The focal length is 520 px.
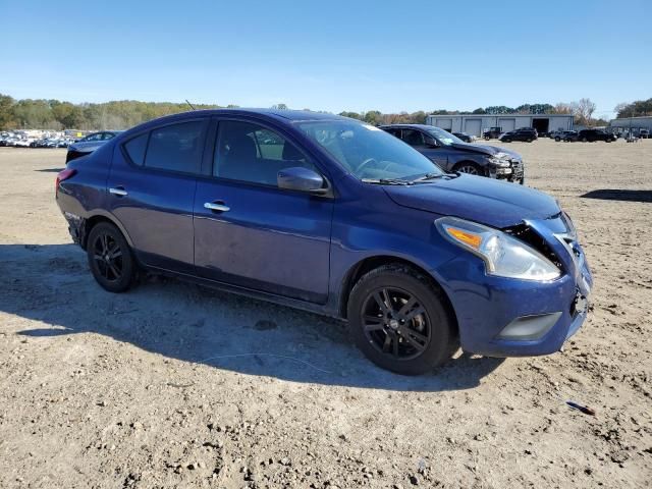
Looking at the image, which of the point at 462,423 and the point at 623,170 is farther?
the point at 623,170

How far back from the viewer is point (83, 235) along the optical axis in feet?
17.2

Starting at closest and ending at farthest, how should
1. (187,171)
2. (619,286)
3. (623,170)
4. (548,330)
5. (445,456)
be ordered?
1. (445,456)
2. (548,330)
3. (187,171)
4. (619,286)
5. (623,170)

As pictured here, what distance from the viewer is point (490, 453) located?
271 cm

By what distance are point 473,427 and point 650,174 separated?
64.1ft

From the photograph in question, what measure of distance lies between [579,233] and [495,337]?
5.71m

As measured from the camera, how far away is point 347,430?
2.90 metres

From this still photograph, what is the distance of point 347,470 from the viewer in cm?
257

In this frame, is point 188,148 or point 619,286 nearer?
point 188,148

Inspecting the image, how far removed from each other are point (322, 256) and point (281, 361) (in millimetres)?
811

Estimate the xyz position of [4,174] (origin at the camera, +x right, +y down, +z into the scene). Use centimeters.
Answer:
(-1193, -259, 1934)

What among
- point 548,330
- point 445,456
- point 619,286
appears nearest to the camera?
point 445,456

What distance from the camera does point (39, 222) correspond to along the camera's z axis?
8797 mm

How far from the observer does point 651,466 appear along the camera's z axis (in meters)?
2.62

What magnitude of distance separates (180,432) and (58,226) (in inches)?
264

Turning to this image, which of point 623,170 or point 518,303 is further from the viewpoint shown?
point 623,170

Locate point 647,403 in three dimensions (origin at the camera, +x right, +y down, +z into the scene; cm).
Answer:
(196, 97, 318)

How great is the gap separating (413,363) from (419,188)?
3.87 feet

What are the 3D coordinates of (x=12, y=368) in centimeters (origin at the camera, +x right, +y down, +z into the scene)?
(-218, 86, 363)

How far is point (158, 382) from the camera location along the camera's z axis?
11.2 ft

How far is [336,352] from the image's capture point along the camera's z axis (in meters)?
3.86

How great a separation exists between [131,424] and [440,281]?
78.0 inches

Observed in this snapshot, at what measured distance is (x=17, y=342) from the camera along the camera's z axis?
4.02 m
